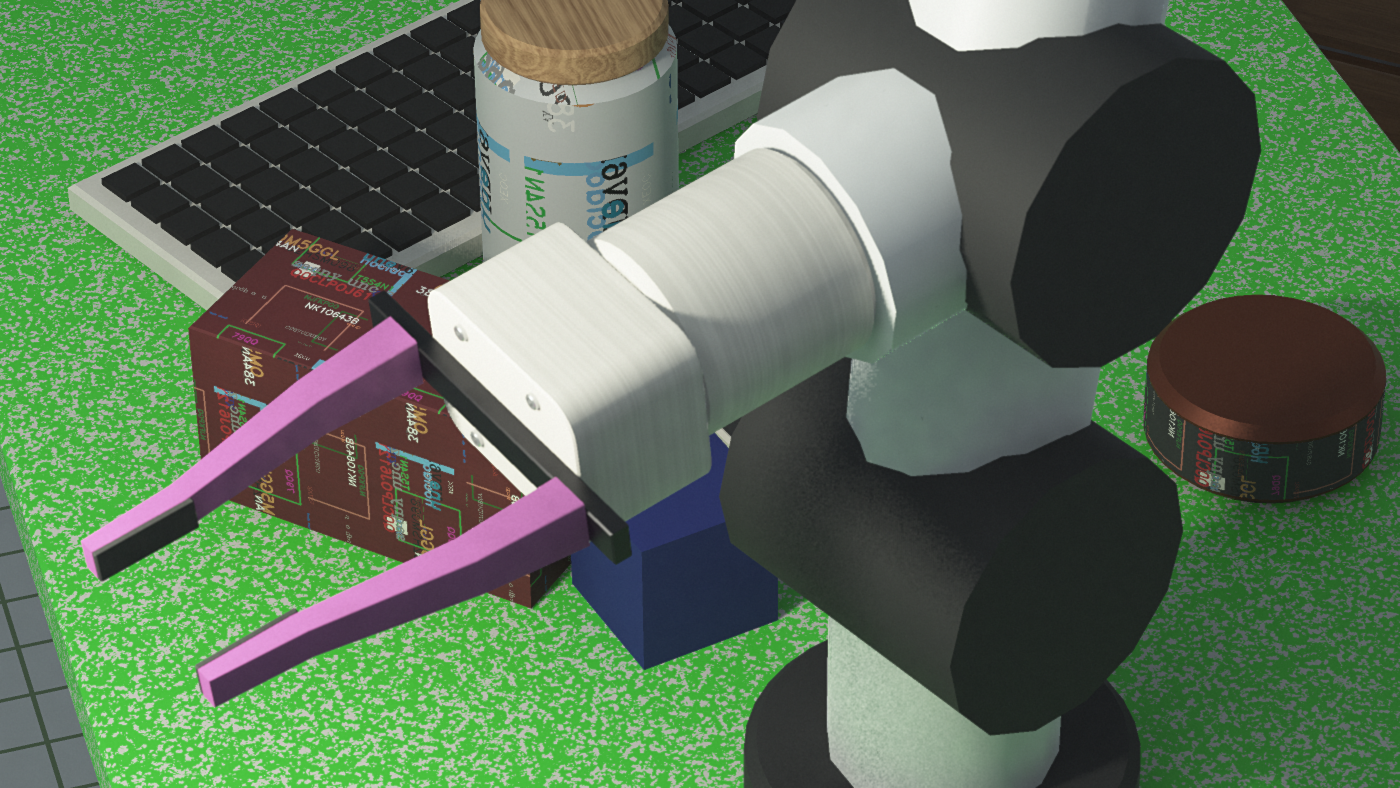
1. Depth estimate for the jar at x=573, y=115, please.
The jar at x=573, y=115 is at a depth of 1.63 m.
2. does the spot at x=667, y=710 exceed 1 m in distance from the camera
yes
3. How far off is the can at x=1264, y=398 from whoever took this picture?
The distance between the lens and the can at x=1264, y=398 is 1.61 m.
4. what's the real distance the jar at x=573, y=115 to the can at x=1264, y=398
The actual distance between the jar at x=573, y=115 and the can at x=1264, y=398 is close to 0.26 m.
5. Distance of the spot at x=265, y=117 from the lens?
The distance from the camera to the spot at x=265, y=117 comes out to 1.79 m.
6. From the camera, how far is the spot at x=392, y=173?
By my estimate, the spot at x=392, y=173 is 1.76 m from the camera.
7. How much distance lies between the spot at x=739, y=594 and the spot at x=808, y=339, point to point?
Between the spot at x=739, y=594 and the spot at x=808, y=339, the distance is 0.32 m.
8. I want to know how far the spot at x=808, y=339 is from the camera.
The spot at x=808, y=339 lies at roughly 1.25 m from the camera.
